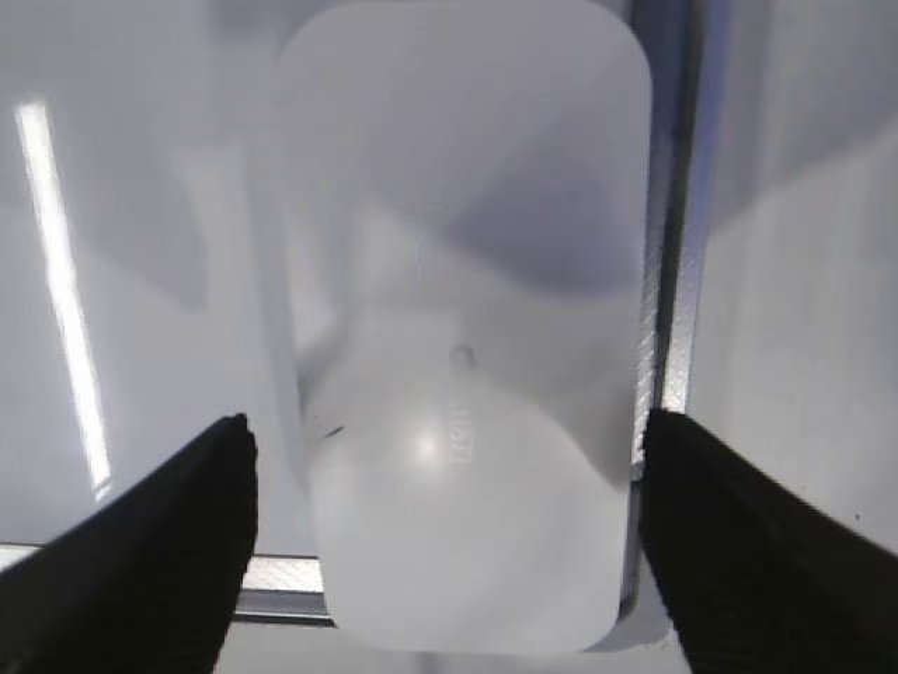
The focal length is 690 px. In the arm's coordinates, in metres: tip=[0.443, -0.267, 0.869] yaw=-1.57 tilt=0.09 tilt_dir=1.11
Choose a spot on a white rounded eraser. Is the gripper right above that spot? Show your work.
White rounded eraser: pixel (463, 323)
Spot straight below the gripper: (448, 433)
Error right in the picture ~ 0.003 m
Error up in the picture ~ 0.021 m
Picture right, in the arm's axes = (cos(yaw), sin(yaw)) = (cos(-1.57), sin(-1.57)) = (0.001, -1.000)
Picture up, in the arm's axes = (-sin(yaw), cos(yaw)) = (1.000, 0.001)
Move = error right * picture right + error up * picture up = 0.003 * (0.001, -1.000) + 0.021 * (1.000, 0.001) = (0.021, -0.003) m
Target = tip + move = (0.443, -0.267) + (0.021, -0.003) = (0.464, -0.270) m
Length of the move = sqrt(0.021**2 + (-0.003)**2) = 0.021 m
Lined up (within 0.02 m)? 0.021 >= 0.02, so no
